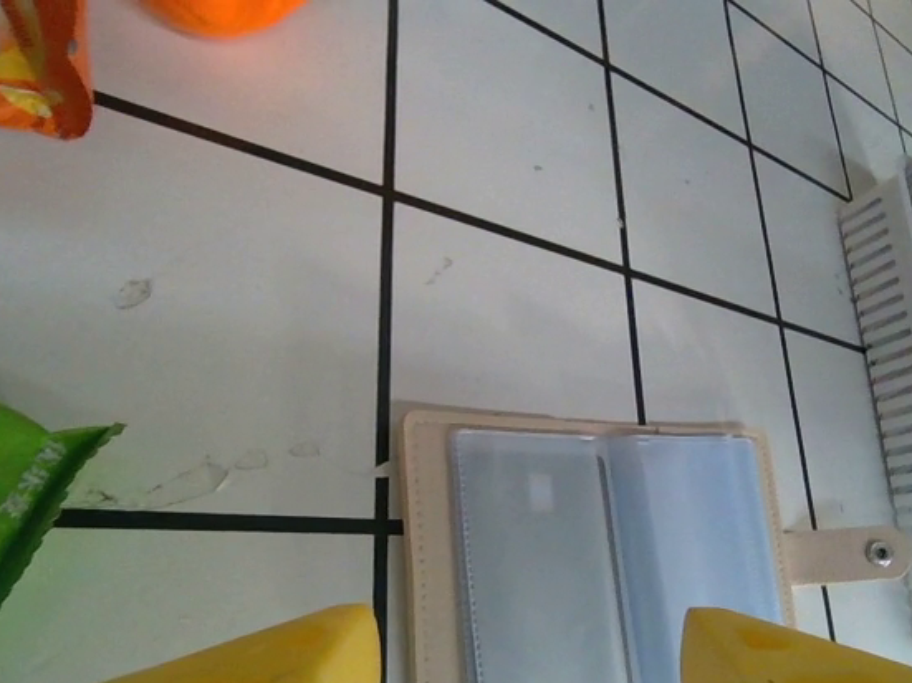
The approach-axis offset between the TCP and the beige card holder near (x=873, y=553) is 0.138 meters.
Measured against the claw, the beige card holder near (x=873, y=553) lies right.
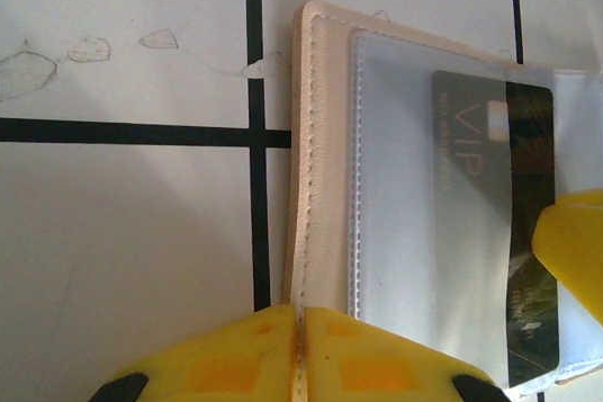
The approach-axis offset between the TCP and the black VIP card near (x=492, y=124) is 0.046 meters.
Measured against the claw, the black VIP card near (x=492, y=124) lies right.
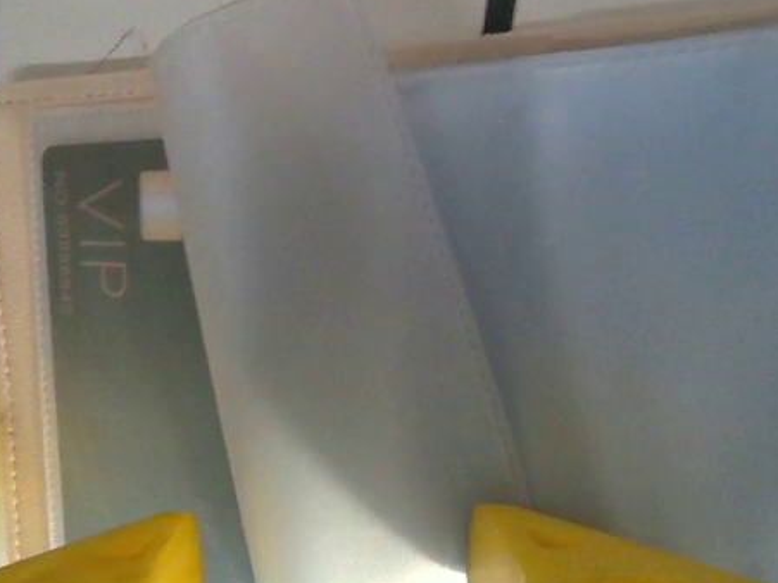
The approach-axis offset between the TCP and the grey VIP card near (x=140, y=438) is 0.026 meters.
Measured against the claw, the grey VIP card near (x=140, y=438) lies left.
